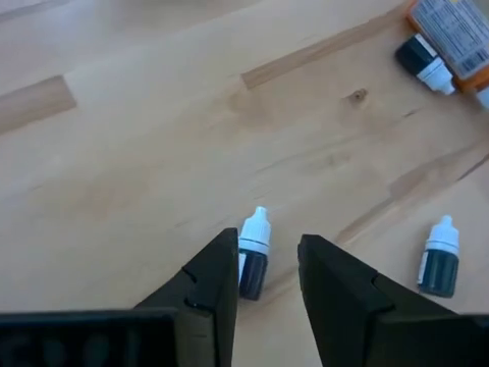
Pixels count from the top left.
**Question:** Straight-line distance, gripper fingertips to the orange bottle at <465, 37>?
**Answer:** Roughly 0.214 m

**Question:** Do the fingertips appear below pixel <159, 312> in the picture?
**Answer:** No

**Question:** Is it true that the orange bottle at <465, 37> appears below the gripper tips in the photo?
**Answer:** No

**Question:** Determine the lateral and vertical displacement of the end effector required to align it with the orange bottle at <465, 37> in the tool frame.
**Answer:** Right 0.139 m; up 0.075 m

